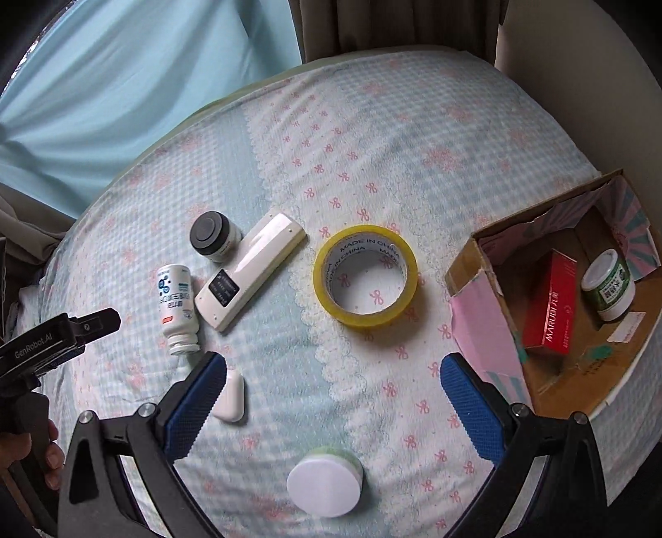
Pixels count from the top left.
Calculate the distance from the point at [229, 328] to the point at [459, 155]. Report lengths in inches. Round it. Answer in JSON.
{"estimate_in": 14}
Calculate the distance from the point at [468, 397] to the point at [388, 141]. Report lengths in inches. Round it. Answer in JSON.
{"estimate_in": 13}
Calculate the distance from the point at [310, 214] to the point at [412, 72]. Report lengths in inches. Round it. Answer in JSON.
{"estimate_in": 15}
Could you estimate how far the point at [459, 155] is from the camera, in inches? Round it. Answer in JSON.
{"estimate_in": 11}
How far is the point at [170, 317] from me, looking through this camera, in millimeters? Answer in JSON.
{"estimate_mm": 246}
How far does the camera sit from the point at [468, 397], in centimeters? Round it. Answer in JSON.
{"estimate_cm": 8}
